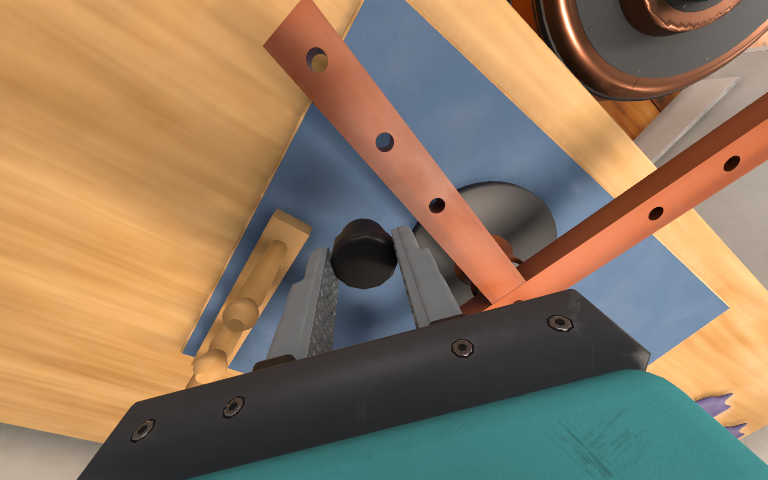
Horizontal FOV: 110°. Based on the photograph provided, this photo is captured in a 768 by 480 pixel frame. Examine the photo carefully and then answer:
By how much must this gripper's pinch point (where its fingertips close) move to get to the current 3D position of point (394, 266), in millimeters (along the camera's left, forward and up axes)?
(-17, -9, -7)

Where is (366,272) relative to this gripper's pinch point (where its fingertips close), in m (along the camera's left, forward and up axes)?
(-0.002, -0.009, -0.010)

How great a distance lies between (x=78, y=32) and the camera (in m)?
0.185

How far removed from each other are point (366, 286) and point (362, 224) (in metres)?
0.034

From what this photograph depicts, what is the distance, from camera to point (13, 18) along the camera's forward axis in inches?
7.06

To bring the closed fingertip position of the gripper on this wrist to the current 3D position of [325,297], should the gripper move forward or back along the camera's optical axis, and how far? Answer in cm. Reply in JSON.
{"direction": "back", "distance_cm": 3.5}

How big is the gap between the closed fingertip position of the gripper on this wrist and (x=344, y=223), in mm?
106

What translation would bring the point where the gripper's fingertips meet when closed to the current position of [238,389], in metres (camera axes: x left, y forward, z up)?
(0.022, -0.090, -0.027)

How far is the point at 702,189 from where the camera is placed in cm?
18.1

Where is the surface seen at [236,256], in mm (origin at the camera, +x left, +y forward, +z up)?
(140, 257, -16)

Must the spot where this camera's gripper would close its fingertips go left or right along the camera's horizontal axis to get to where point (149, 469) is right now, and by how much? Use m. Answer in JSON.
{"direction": "left", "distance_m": 0.033}

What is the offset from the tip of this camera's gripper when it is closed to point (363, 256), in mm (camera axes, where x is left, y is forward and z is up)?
(-1, -13, -1)

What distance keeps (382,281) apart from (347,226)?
0.038 m

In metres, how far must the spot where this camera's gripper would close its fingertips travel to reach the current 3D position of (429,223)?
0.049

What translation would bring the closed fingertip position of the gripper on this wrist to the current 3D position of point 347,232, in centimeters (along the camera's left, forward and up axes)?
(0.7, -1.5, 1.1)

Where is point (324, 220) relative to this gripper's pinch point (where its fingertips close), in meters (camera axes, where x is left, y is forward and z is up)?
(0.044, 0.097, 0.025)

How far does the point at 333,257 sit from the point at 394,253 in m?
0.031

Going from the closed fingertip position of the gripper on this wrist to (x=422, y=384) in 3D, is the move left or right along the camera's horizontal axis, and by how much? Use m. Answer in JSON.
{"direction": "right", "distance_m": 0.019}

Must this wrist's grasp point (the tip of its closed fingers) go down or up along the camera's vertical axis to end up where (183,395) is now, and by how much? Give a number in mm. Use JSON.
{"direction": "down", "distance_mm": 30}

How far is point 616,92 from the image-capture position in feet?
1.992
